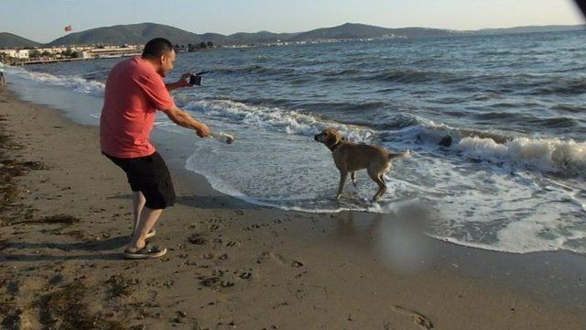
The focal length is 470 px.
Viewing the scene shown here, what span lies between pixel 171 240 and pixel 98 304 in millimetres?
1450

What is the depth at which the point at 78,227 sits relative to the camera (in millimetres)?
5441

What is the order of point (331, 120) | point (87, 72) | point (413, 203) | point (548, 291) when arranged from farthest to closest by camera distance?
point (87, 72), point (331, 120), point (413, 203), point (548, 291)

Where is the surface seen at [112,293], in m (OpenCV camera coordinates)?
(-1.51, 1.07, 3.95)

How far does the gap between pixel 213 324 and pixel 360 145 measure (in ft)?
12.9

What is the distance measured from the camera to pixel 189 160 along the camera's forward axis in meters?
8.73

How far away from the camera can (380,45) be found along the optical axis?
74375mm

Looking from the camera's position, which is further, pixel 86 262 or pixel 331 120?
pixel 331 120

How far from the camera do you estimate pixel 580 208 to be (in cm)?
590

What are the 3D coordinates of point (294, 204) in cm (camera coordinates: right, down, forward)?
(2, 53, 634)

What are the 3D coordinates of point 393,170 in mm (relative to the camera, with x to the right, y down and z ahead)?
(1676, 84, 7938)

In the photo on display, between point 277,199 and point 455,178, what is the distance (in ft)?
9.55

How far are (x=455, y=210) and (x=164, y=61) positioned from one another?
3.92 meters

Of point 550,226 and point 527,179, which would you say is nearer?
point 550,226

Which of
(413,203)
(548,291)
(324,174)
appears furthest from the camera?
(324,174)

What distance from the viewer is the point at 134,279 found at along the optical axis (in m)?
4.23

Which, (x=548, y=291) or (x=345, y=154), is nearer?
(x=548, y=291)

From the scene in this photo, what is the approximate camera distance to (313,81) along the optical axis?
79.5 feet

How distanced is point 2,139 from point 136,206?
723cm

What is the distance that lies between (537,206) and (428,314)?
3223 millimetres

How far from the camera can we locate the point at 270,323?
3533mm

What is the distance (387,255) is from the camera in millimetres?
4773

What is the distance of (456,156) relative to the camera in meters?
8.98
